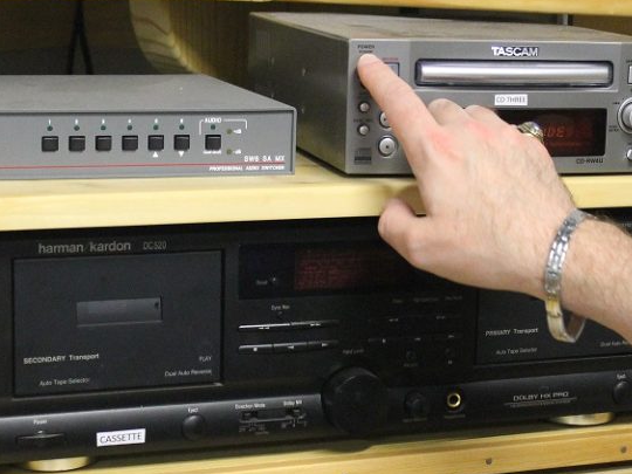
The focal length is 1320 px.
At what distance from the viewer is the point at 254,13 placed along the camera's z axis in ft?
3.60

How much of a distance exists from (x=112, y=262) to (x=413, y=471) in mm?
260

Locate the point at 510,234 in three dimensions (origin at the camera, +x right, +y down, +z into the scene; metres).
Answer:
(0.12, 0.00, 0.80)

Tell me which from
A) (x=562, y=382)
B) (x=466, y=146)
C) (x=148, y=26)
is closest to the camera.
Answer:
(x=466, y=146)

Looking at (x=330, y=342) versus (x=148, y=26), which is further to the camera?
(x=148, y=26)

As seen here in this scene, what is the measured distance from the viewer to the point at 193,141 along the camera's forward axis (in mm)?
865

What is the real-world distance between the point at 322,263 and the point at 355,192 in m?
0.06

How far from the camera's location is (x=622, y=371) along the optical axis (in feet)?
3.22

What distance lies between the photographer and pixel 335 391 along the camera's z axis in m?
0.88

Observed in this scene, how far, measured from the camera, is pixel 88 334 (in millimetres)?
849

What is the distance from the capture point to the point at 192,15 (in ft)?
3.91

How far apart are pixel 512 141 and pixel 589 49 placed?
127 mm

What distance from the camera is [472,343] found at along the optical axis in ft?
3.07

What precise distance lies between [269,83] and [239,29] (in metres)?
0.23

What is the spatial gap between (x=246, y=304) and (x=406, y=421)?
0.47 feet

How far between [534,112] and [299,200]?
0.59ft

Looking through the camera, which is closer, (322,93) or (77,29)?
(322,93)

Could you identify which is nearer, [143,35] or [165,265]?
[165,265]

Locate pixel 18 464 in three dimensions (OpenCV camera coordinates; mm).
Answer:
(-197, 150, 881)

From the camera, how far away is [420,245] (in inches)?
32.3

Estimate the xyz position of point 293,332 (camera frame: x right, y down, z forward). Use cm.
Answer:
(-2, 7, 90)

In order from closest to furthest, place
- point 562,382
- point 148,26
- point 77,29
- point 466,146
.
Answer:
1. point 466,146
2. point 562,382
3. point 148,26
4. point 77,29

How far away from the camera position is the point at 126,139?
85cm
